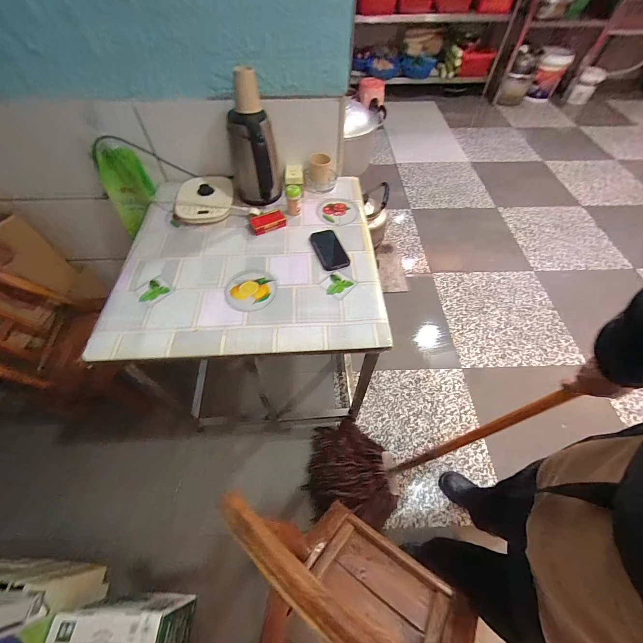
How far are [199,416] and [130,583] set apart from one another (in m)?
0.512

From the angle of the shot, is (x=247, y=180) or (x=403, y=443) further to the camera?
(x=403, y=443)

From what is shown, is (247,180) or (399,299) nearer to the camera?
(247,180)

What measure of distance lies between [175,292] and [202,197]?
13.71 inches

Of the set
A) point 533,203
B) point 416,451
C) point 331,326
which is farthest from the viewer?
point 533,203

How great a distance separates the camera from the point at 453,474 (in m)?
1.077

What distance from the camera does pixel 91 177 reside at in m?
1.028

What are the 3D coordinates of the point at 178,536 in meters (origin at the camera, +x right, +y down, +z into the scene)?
(-0.504, 0.759, 1.048)

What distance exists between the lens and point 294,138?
0.979 meters

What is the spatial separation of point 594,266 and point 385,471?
1654 millimetres

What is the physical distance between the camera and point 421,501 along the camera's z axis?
3.466 feet

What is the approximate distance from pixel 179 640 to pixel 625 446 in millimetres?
1151

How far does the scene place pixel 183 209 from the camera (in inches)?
35.40

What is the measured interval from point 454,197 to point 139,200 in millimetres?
1874

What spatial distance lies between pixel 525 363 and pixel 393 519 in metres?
0.901

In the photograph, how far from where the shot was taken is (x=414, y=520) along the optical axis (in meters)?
1.023

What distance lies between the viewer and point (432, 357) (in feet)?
4.485

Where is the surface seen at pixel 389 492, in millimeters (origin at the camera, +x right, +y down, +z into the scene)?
(237, 597, 1034)

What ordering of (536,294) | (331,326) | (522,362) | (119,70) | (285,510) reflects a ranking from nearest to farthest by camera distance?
(331,326)
(119,70)
(285,510)
(522,362)
(536,294)

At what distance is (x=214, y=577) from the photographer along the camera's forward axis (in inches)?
37.66

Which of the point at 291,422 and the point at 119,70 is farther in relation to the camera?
the point at 291,422

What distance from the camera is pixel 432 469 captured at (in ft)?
3.647

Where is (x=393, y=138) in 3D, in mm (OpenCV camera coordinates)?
(584, -1485, 2416)
